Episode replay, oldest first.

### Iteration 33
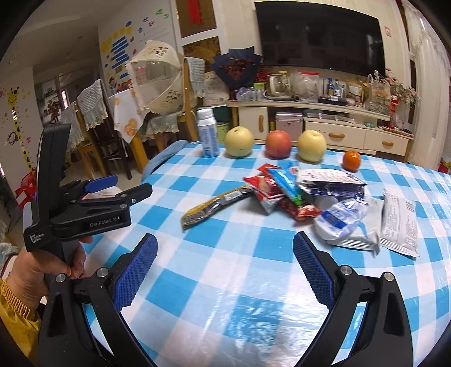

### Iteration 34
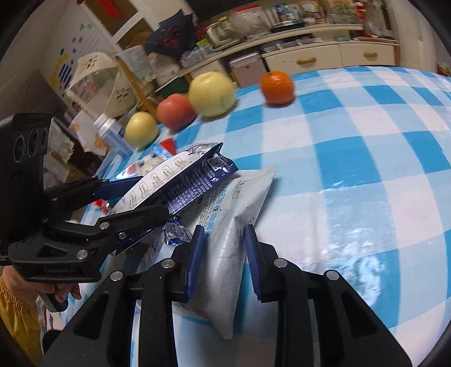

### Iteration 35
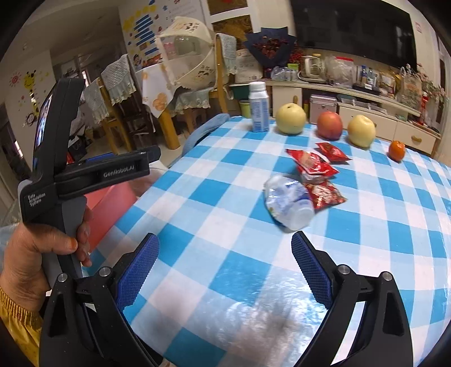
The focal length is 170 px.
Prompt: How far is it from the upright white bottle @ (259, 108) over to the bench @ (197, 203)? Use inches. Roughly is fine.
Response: 11 inches

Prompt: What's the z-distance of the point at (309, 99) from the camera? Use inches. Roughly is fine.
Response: 43 inches

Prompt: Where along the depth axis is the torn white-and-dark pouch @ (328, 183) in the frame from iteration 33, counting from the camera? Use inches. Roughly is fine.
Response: 9 inches

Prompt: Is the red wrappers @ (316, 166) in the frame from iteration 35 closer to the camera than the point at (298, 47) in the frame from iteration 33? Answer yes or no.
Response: Yes

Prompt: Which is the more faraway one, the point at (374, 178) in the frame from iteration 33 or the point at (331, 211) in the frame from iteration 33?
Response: The point at (374, 178) in the frame from iteration 33

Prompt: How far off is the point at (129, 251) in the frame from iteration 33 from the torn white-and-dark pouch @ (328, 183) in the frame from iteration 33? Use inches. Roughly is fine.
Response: 13 inches

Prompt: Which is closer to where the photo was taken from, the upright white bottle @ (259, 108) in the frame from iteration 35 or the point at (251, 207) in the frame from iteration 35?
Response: The point at (251, 207) in the frame from iteration 35

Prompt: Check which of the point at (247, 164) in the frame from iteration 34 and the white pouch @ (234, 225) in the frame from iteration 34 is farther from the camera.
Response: The point at (247, 164) in the frame from iteration 34

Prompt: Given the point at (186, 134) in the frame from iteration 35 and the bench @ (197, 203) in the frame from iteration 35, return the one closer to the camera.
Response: The bench @ (197, 203) in the frame from iteration 35

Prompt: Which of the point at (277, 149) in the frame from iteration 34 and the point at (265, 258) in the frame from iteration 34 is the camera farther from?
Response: The point at (277, 149) in the frame from iteration 34

